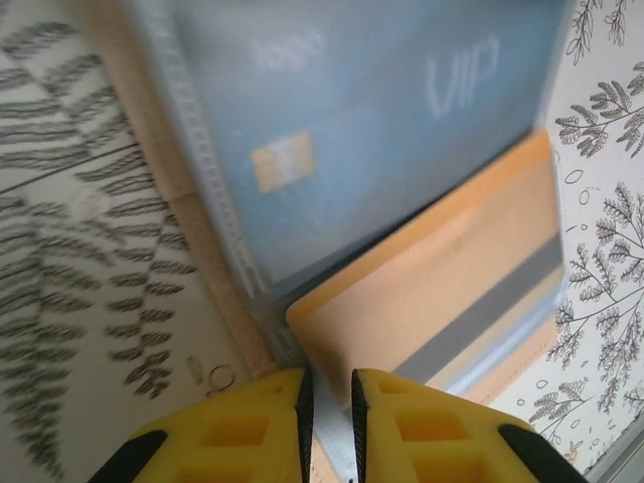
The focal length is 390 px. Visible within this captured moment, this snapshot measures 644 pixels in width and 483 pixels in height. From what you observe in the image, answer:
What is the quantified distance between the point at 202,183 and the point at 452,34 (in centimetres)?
7.7

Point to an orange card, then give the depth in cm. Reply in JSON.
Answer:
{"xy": [423, 292], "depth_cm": 10.4}

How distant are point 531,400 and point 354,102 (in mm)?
134

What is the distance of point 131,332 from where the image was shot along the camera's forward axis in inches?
3.18

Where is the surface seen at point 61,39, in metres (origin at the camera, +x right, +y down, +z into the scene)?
(-0.047, -0.036, 0.069)

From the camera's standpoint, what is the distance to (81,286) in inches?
2.97

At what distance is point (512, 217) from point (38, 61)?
0.390ft

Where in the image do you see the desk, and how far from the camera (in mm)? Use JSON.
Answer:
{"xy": [60, 303], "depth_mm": 74}

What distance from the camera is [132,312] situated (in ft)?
0.26

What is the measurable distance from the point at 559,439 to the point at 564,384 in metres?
0.03

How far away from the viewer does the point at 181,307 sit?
8.5 cm

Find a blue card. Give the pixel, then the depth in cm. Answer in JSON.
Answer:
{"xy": [362, 121], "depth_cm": 9.5}

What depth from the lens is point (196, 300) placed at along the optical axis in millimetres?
86

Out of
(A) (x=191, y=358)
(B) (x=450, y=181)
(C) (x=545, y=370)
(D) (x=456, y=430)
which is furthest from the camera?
(C) (x=545, y=370)

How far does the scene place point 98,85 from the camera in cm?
7.3

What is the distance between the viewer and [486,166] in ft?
0.39

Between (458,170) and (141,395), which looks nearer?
(141,395)

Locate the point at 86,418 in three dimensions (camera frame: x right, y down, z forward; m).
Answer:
(-0.049, 0.036, 0.079)

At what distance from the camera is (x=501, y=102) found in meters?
0.12

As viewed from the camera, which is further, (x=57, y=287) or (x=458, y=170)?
(x=458, y=170)
